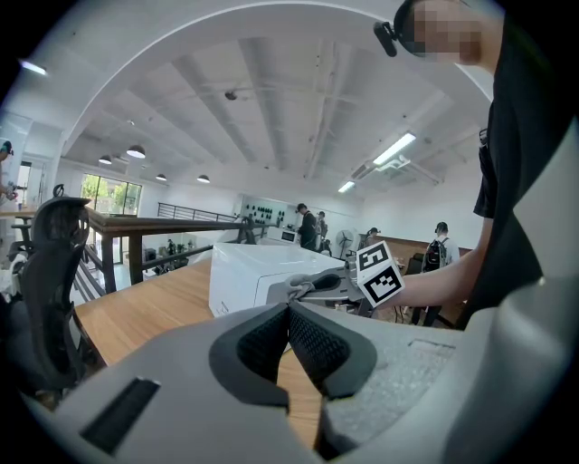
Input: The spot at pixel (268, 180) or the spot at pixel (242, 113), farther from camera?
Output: The spot at pixel (268, 180)
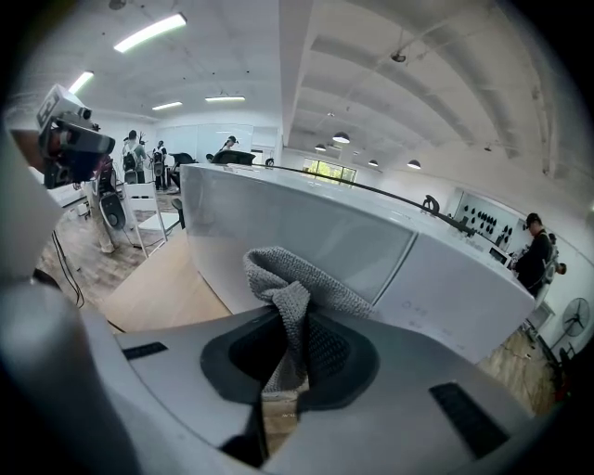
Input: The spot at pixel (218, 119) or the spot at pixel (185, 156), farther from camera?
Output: The spot at pixel (218, 119)
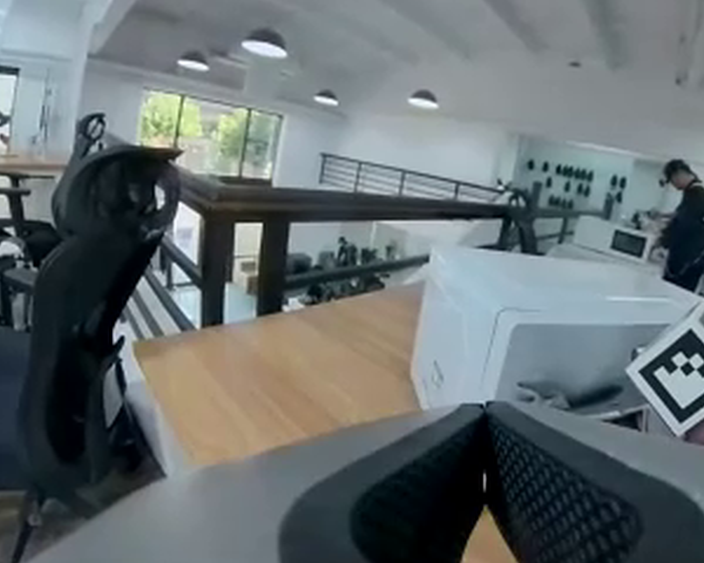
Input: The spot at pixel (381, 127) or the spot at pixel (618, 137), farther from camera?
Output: The spot at pixel (381, 127)
